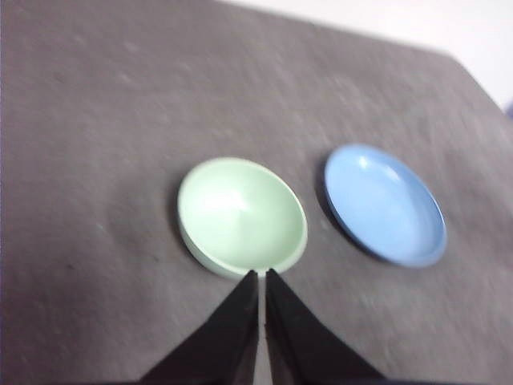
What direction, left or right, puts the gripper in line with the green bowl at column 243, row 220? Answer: left
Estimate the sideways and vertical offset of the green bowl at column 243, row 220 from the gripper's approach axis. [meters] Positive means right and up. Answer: -0.023, -0.101
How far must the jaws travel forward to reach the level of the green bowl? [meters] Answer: 0.267
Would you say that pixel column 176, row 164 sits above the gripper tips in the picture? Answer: yes
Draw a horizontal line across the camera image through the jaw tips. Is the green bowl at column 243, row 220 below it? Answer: no
